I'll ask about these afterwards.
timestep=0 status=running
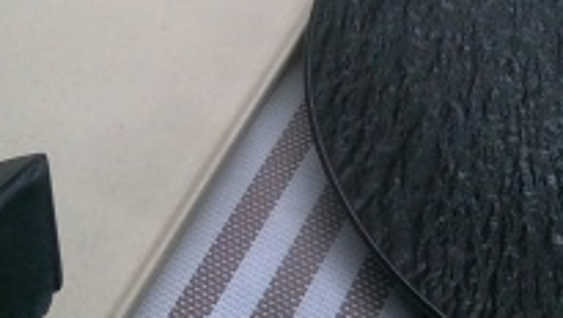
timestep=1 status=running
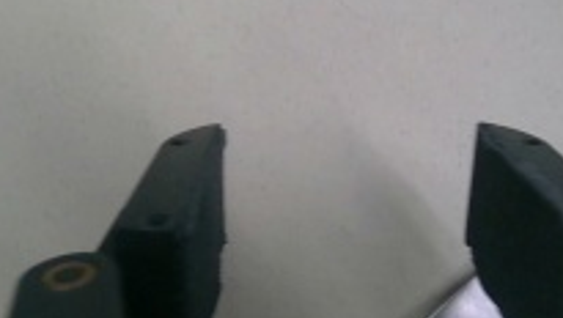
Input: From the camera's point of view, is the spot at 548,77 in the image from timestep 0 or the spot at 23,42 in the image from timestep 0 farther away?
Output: the spot at 23,42 in the image from timestep 0
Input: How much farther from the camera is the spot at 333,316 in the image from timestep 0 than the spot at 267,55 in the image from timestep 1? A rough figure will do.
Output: 3 centimeters
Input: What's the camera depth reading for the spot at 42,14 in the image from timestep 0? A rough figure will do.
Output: 24 centimeters
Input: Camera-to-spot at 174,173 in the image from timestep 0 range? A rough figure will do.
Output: 21 centimeters
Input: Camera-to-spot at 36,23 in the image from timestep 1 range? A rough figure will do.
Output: 16 centimeters
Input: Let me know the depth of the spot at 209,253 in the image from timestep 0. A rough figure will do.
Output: 19 centimeters
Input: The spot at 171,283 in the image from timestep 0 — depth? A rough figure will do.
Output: 19 centimeters
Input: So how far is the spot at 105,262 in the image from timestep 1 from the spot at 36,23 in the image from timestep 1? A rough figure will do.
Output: 11 centimeters
